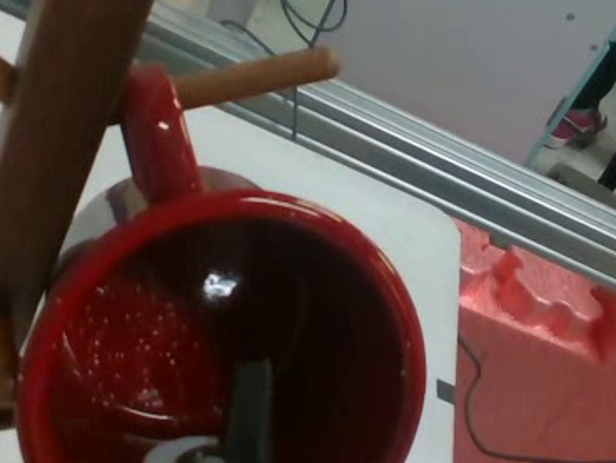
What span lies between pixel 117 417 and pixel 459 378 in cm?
94.8

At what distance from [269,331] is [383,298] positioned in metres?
0.083

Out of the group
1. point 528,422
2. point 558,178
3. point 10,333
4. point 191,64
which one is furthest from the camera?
point 558,178

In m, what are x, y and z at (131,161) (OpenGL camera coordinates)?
(-0.045, 0.018, -0.258)

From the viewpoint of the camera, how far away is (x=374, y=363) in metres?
0.280

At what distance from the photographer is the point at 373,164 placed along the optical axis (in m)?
1.001

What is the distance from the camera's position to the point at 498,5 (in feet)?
3.671

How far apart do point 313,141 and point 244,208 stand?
30.00 inches

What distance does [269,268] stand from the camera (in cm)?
32.1

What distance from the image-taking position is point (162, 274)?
1.066 ft

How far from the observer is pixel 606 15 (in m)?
1.112

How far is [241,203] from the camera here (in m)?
0.236

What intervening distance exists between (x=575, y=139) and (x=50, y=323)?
2339 millimetres

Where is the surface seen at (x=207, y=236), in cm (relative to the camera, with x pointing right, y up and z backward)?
(-3.2, -0.2, -31.8)

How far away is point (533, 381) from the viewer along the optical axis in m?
1.230

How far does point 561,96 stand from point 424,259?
1.630 feet

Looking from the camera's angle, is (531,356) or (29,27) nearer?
(29,27)

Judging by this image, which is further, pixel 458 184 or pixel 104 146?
pixel 458 184

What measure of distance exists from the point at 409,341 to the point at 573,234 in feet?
2.689

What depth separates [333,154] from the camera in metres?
0.997

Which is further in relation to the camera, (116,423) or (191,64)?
(191,64)

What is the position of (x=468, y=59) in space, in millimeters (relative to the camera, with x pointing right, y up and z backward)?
(185, 199, -1161)

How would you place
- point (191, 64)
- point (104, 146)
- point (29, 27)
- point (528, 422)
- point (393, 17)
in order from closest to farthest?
point (29, 27) → point (104, 146) → point (191, 64) → point (393, 17) → point (528, 422)
